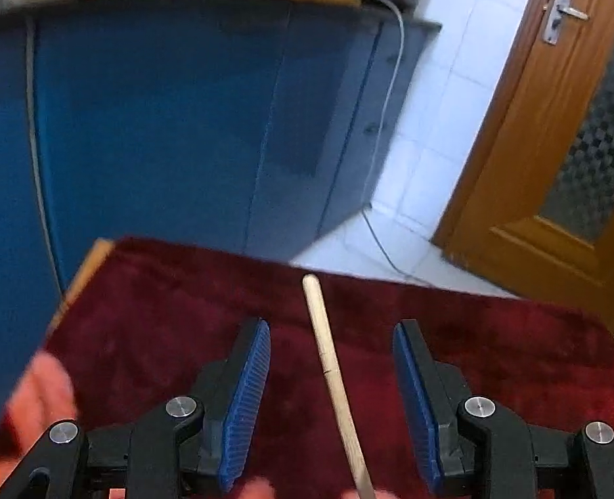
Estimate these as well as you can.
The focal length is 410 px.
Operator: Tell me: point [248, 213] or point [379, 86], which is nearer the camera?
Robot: Point [248, 213]
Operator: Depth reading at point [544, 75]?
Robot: 98.2 cm
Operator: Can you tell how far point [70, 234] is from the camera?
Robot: 52.0 cm
